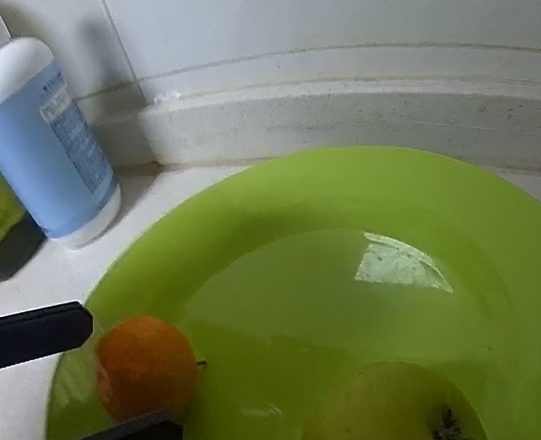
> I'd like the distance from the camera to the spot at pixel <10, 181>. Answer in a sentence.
That's 25.8 centimetres.
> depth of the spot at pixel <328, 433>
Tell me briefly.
Somewhere near 9.5 centimetres.
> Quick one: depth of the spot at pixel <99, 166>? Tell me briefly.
Looks like 28.1 centimetres.
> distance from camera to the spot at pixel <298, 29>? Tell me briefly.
23.7 centimetres from the camera.
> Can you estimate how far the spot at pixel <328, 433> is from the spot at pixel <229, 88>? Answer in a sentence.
My estimate is 22.5 centimetres.
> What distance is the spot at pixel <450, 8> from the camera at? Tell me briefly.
Depth: 19.5 centimetres.
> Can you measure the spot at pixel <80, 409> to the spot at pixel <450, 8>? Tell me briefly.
Estimated: 23.7 centimetres.
